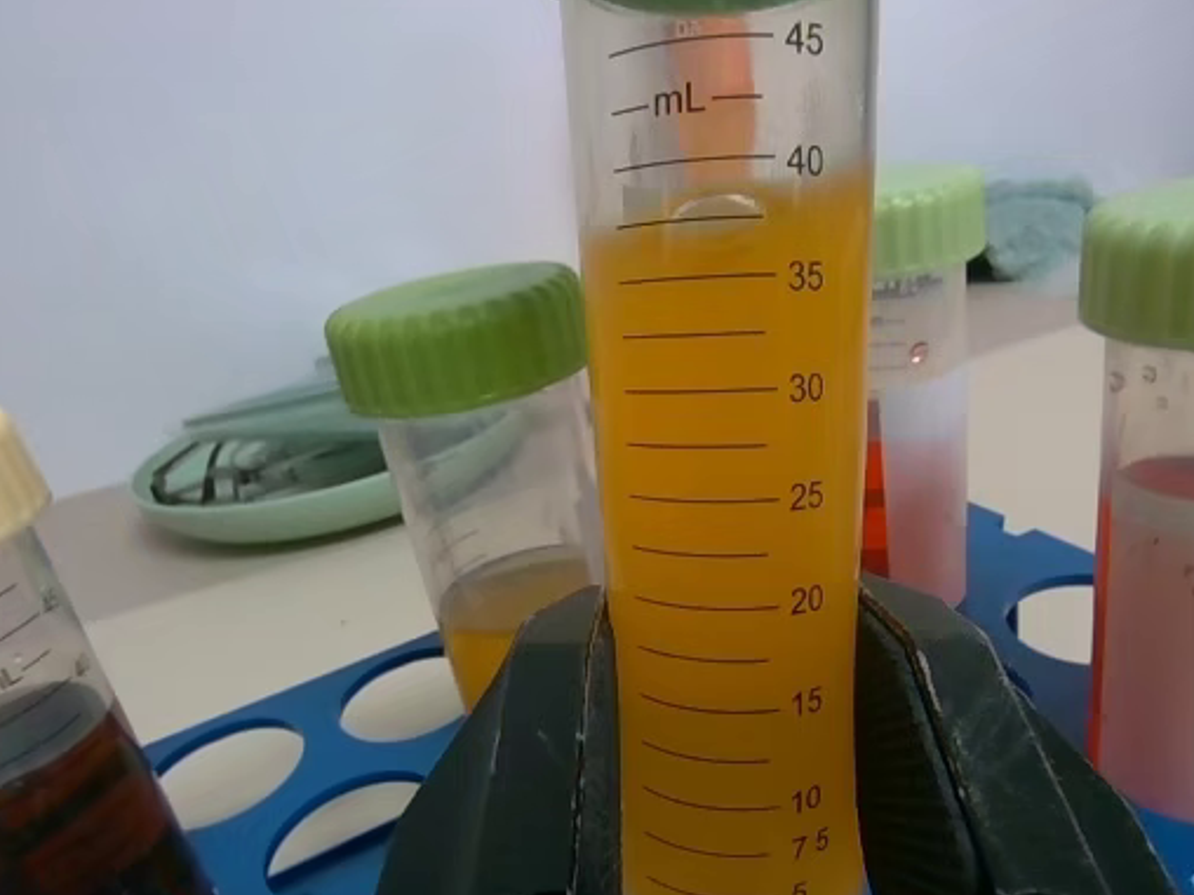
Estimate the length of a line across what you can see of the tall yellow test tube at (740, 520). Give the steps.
True size ≈ 2.3 cm
Edge pixels: (605, 520), (859, 520)
Apparent size = 859 − 605 = 254 px
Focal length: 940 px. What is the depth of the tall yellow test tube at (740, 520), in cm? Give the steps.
Depth = focal length × true size / apparent size = 940 × 2.3 / 254 = 8.5 cm
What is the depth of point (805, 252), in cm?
7.6
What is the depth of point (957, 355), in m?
0.161
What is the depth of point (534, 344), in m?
0.123
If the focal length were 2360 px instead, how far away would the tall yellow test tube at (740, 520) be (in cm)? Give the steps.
Depth = focal length × true size / apparent size = 2360 × 2.3 / 254 = 21.4 cm
